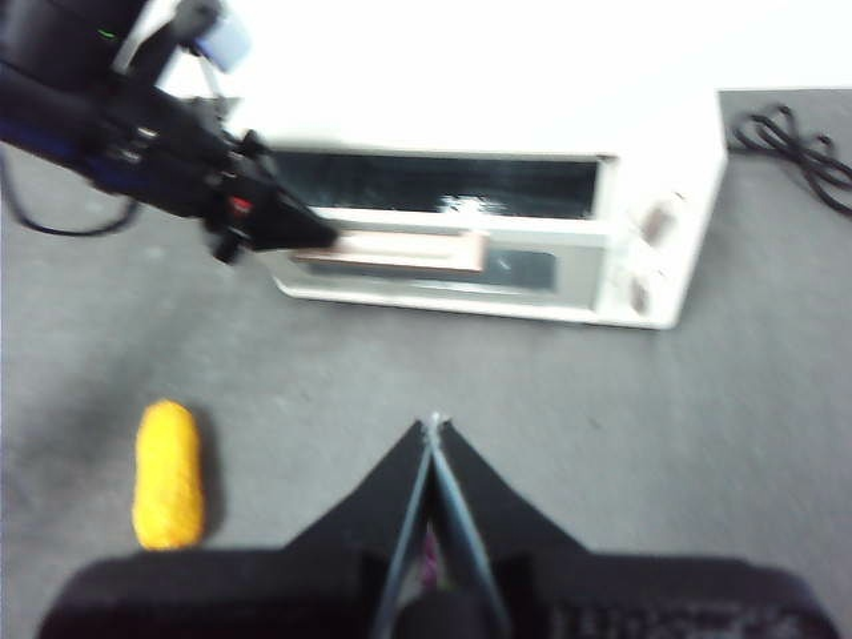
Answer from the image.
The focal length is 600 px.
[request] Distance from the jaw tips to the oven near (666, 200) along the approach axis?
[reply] 12.0 inches.
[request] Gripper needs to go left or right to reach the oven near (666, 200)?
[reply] Right.
